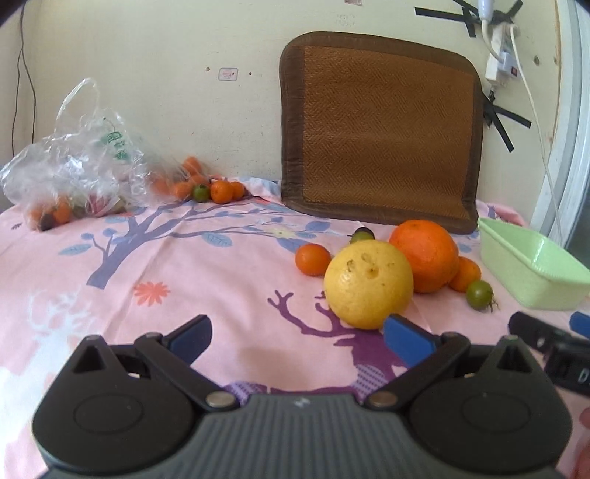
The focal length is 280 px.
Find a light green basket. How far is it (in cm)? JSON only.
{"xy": [537, 272], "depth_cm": 19.8}
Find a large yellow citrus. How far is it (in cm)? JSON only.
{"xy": [367, 280], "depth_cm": 16.9}
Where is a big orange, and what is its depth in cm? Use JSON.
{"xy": [431, 251], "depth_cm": 21.5}
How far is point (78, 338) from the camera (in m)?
0.137
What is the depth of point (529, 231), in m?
0.330
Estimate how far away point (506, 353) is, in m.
0.077
